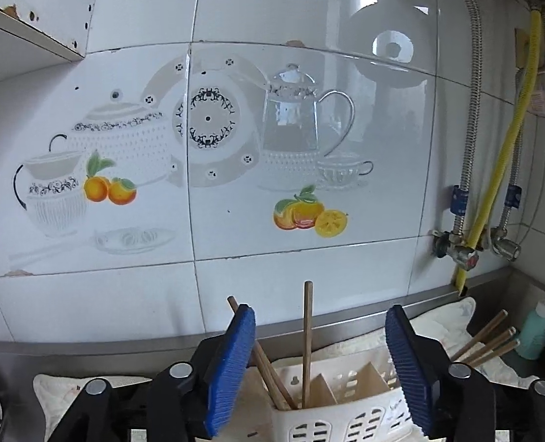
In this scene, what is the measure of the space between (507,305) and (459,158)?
39.5 centimetres

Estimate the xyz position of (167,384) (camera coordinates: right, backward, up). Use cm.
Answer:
(-3.2, -7.5, -4.6)

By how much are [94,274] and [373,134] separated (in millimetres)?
395

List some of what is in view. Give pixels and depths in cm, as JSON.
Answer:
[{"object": "yellow hose", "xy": [491, 190], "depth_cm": 40.0}, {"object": "white slotted utensil caddy", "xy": [342, 423], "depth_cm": 25.3}]

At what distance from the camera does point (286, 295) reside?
1.331 feet

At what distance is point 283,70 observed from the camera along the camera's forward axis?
314 millimetres

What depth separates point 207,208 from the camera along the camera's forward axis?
0.343 meters

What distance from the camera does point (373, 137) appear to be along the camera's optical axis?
0.365 m

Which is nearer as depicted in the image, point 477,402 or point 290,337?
point 477,402

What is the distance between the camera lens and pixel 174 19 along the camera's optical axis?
26.6 centimetres

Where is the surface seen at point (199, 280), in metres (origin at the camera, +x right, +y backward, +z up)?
(-0.092, -0.367, -0.073)

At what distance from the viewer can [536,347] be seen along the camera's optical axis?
379 mm

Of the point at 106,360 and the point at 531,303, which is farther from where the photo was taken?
the point at 531,303

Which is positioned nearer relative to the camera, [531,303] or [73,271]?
[73,271]

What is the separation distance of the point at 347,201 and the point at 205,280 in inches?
8.14

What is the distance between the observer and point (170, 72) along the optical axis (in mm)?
285

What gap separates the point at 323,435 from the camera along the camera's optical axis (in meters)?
0.257

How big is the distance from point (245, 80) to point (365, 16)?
7.00 inches
